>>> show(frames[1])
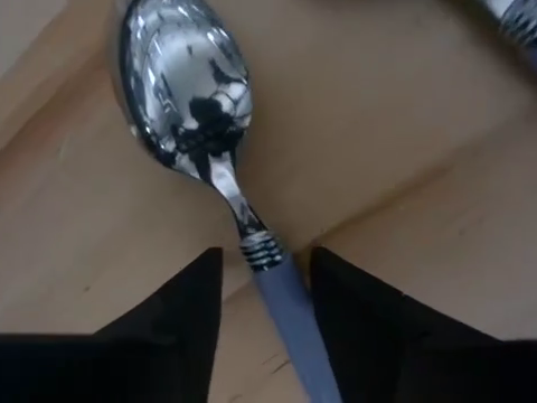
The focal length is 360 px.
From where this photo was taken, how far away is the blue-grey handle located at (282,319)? around 10.1 cm
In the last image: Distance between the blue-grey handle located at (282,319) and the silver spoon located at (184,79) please around 6.7 cm
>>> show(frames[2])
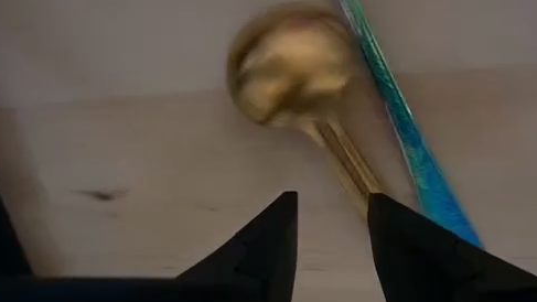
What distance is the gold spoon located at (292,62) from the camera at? around 12.5 cm
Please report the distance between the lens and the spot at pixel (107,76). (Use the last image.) around 15.0 cm
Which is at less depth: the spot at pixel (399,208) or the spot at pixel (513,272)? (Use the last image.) the spot at pixel (513,272)
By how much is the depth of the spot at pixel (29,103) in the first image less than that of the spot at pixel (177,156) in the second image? 7.0 cm
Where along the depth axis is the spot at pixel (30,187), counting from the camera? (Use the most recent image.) around 18.0 cm
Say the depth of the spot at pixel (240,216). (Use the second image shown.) around 16.4 cm
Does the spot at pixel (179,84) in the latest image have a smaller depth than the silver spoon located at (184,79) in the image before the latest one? no
